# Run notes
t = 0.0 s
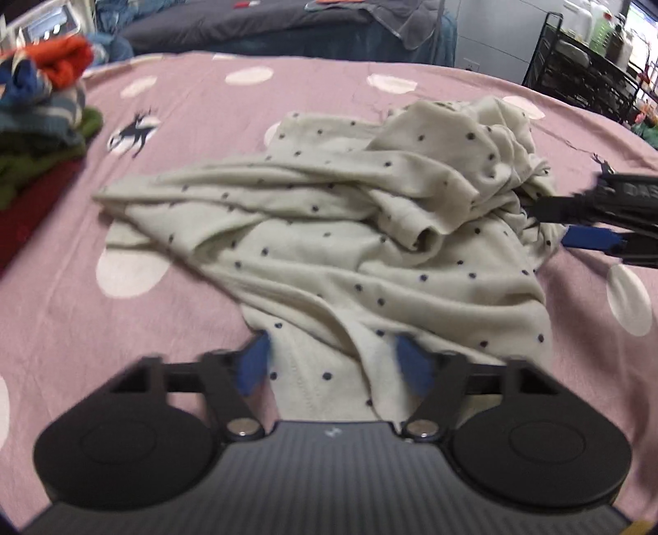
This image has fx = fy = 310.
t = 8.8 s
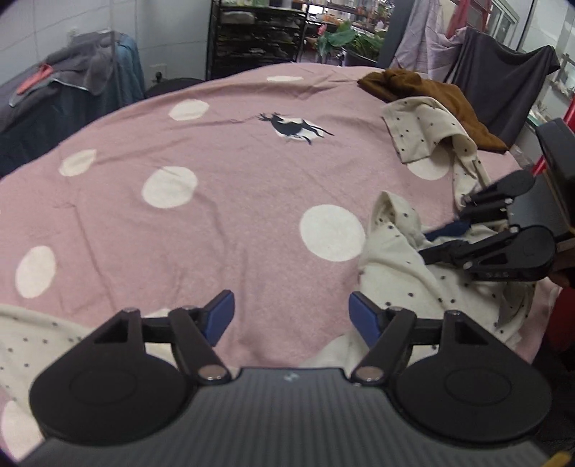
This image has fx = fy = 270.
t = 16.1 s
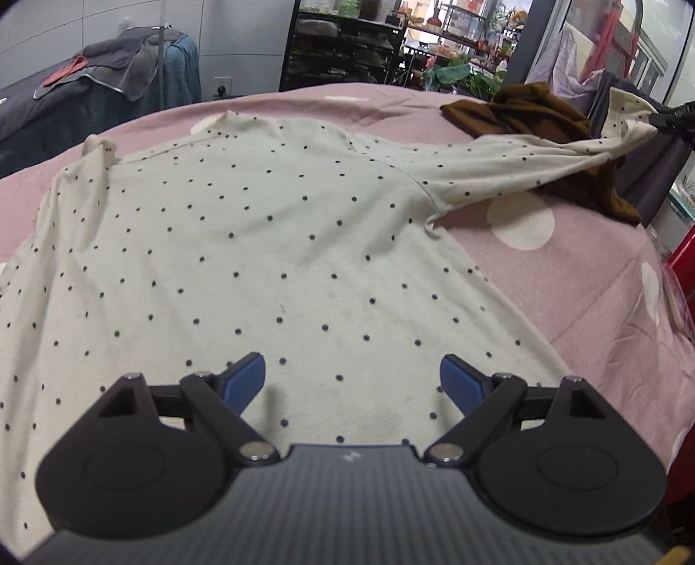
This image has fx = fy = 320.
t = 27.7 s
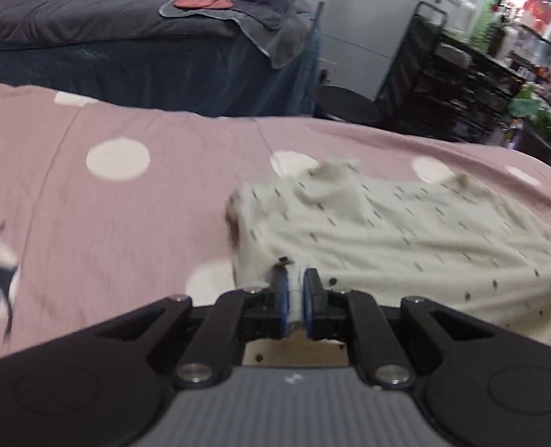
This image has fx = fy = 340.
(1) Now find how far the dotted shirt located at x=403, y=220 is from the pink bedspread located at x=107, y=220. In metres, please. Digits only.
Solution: 0.292
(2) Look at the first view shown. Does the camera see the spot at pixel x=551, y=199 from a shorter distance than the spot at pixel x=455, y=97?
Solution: yes
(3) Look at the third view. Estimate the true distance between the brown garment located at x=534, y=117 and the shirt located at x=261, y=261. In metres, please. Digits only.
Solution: 0.372
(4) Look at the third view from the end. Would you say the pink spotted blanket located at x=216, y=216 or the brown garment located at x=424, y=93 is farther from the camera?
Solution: brown garment
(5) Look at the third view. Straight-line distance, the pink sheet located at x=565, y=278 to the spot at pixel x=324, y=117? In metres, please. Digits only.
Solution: 0.347
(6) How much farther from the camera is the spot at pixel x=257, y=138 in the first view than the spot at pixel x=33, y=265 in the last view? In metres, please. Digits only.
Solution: 0.052
